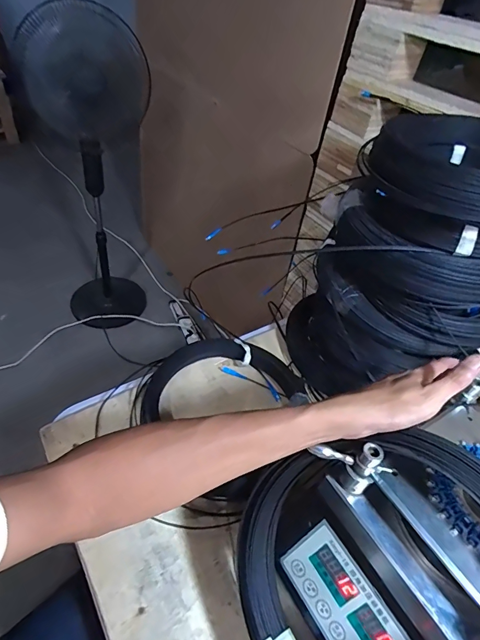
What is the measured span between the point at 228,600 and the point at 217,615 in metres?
0.02

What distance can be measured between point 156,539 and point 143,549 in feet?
0.07

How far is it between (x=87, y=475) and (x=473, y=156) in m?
0.80

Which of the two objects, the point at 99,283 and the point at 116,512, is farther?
the point at 99,283

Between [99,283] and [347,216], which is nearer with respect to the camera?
[347,216]

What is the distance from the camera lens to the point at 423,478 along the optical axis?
39.9cm

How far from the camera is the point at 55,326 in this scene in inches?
73.51

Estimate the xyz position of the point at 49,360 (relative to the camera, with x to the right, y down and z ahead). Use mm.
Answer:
(-864, 181, 1723)

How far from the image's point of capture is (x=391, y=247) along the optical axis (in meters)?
0.55

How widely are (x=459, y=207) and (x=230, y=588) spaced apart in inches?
23.67

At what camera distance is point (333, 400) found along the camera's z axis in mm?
371

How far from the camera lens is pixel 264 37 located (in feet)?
4.62

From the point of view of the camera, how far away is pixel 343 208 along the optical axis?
675 mm

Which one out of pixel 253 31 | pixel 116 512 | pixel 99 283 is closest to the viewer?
pixel 116 512

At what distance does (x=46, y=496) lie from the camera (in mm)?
286

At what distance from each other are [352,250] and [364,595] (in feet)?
1.41

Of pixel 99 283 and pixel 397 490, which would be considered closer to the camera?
pixel 397 490

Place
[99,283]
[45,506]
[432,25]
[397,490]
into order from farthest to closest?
[99,283] > [432,25] > [397,490] > [45,506]

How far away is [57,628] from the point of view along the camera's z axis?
54.4 centimetres

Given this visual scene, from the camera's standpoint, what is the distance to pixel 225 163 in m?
1.95

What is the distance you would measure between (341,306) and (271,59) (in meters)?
1.33

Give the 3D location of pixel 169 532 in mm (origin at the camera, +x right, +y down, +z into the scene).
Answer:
(-105, 313, 571)

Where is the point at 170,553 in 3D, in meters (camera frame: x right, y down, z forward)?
(-0.101, 0.336, 0.555)
